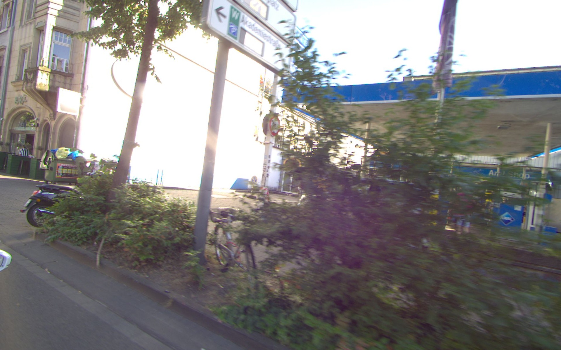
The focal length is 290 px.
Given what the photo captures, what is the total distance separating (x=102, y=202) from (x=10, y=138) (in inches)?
776

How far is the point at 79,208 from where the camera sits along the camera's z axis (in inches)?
201

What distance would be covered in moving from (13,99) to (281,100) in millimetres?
22298

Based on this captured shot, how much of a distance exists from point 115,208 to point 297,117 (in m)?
3.77

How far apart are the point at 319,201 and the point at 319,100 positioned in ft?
3.38

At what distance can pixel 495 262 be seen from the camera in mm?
5273

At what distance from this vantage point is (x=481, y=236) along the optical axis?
2425 millimetres

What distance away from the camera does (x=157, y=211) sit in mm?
4261

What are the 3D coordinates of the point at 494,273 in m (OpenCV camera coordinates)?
(3.88, 1.59, 5.26)

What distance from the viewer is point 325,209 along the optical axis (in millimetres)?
2736

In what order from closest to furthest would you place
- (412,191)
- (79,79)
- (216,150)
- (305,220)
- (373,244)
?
1. (412,191)
2. (305,220)
3. (216,150)
4. (373,244)
5. (79,79)

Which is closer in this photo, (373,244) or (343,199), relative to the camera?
(343,199)

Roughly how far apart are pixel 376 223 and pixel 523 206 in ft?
3.80

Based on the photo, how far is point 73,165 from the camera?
12267 mm

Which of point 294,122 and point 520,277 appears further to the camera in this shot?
point 520,277

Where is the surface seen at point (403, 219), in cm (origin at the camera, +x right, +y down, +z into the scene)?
(106, 31, 252)

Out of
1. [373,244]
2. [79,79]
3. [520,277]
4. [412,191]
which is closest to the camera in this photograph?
[412,191]

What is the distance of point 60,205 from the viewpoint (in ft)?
17.1

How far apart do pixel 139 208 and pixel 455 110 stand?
448 cm

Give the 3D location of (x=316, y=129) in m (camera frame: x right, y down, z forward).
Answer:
(0.36, -0.53, 2.97)

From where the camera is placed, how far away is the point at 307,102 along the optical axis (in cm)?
288

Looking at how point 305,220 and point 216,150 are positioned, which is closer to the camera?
point 305,220

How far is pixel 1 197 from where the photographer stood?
28.5ft
